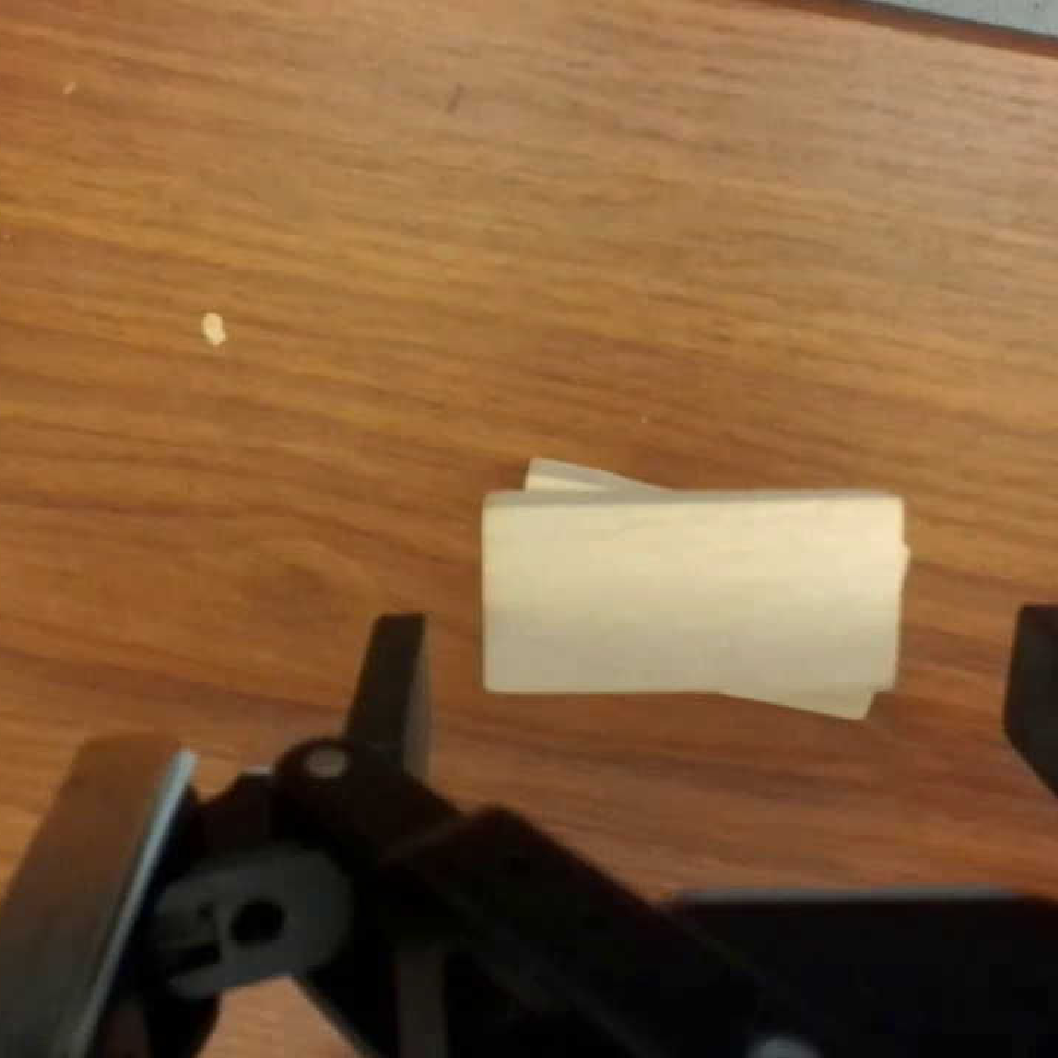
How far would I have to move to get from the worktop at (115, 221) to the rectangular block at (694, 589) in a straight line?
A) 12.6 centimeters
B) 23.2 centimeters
A) 12.6 centimeters
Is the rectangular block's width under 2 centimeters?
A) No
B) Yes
A) No
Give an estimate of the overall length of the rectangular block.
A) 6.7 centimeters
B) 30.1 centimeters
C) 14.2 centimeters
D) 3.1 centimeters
A) 6.7 centimeters
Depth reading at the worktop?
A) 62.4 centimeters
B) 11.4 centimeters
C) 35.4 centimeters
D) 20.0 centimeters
D) 20.0 centimeters
